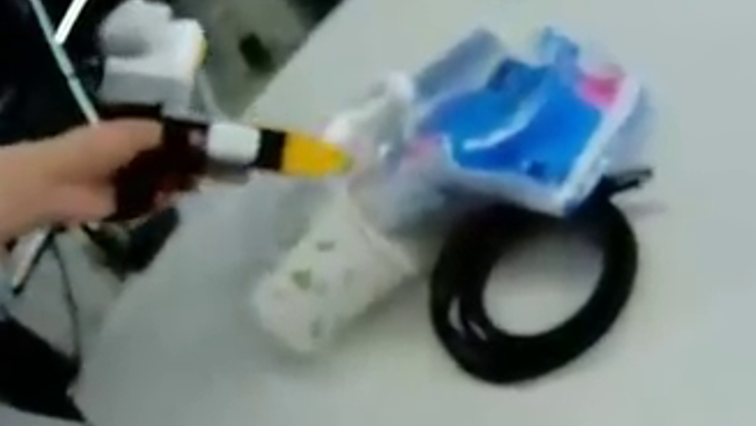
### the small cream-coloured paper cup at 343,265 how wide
0.049 metres.

